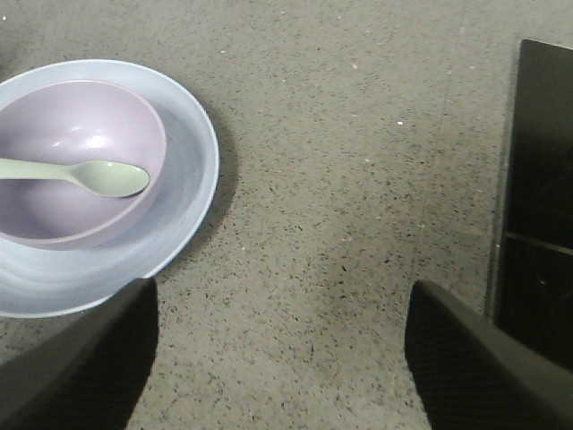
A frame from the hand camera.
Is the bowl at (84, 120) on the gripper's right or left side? With the gripper as reference, the bowl at (84, 120) sits to the left.
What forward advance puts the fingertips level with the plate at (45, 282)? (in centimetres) The gripper's remaining advance to be level with the plate at (45, 282) is 16.6 centimetres.
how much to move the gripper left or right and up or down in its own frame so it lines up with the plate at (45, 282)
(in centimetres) The alignment correction needed for the plate at (45, 282) in the gripper's frame is 16.6 centimetres to the left and 9.3 centimetres down.
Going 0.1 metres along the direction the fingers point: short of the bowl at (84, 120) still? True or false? True
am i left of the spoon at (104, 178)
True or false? False
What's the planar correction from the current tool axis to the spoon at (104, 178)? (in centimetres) The in-plane displacement from the gripper axis to the spoon at (104, 178) amounts to 13.5 centimetres to the left and 3.4 centimetres down.
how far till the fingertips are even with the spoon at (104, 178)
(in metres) The axial distance from the jaws to the spoon at (104, 178) is 0.215 metres.
